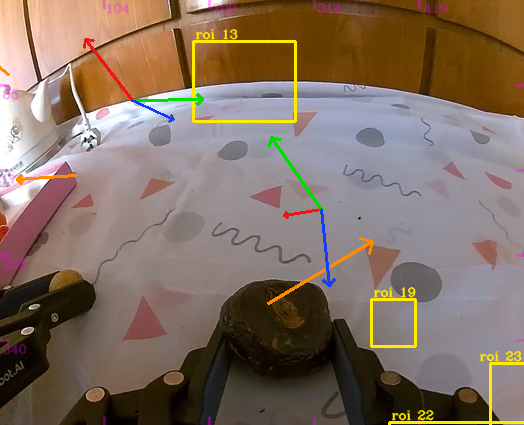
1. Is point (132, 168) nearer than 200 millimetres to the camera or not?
No.
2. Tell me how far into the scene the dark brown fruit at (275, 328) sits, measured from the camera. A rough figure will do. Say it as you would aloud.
Ninety-six millimetres.
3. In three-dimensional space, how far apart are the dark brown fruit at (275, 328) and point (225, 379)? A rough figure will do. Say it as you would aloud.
Twenty-eight millimetres.
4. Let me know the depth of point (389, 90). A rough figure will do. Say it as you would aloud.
Three hundred forty-nine millimetres.
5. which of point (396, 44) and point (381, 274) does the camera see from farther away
Point (396, 44).
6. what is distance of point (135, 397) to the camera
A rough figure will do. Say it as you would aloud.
Sixty-four millimetres.
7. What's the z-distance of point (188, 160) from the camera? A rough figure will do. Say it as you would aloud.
Two hundred sixty-two millimetres.
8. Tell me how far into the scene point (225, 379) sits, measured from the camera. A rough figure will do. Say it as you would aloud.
Eighty-eight millimetres.
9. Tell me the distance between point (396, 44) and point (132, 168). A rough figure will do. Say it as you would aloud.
Three hundred ninety-four millimetres.
